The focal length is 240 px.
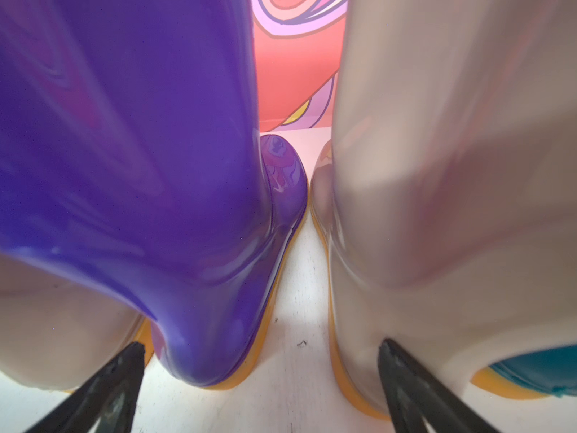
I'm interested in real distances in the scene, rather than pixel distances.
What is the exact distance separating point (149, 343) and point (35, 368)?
6.4 centimetres

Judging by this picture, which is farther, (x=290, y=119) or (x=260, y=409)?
(x=290, y=119)

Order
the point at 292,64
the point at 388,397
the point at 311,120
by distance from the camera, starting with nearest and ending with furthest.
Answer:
the point at 388,397 → the point at 292,64 → the point at 311,120

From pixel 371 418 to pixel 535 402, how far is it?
92 millimetres

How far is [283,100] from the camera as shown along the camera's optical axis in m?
0.391

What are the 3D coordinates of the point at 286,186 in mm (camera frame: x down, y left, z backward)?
(-27, 4, -234)

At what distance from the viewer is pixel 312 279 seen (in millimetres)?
207

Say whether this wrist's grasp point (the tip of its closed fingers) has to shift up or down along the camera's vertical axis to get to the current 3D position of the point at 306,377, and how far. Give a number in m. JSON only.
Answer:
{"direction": "down", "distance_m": 0.046}

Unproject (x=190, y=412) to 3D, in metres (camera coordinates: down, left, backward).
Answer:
(0.114, 0.061, -0.144)

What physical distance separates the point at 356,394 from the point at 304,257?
0.100 metres

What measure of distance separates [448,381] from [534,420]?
8.9 cm

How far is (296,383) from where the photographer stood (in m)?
0.156

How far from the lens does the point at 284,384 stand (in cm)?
15.6

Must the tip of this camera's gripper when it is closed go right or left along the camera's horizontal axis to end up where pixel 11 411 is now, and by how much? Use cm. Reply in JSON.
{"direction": "left", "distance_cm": 17.3}

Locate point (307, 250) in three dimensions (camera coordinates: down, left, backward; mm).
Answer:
(30, -16, -227)

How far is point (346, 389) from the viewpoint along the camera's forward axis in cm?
15.2

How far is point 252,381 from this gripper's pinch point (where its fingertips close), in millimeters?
81

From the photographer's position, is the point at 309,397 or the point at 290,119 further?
the point at 290,119

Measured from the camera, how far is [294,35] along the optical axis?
0.340 meters

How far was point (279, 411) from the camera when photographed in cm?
14.7

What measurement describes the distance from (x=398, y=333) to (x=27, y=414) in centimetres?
23.4

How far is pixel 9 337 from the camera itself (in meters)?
0.091

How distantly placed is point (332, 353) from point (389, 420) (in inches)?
1.66

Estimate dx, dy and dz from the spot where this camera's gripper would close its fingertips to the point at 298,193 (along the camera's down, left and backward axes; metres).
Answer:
(-0.071, -0.018, -0.143)

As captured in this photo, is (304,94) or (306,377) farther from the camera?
(304,94)

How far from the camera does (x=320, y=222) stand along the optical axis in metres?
0.231

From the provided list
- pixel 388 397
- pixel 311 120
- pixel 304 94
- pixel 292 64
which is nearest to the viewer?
pixel 388 397
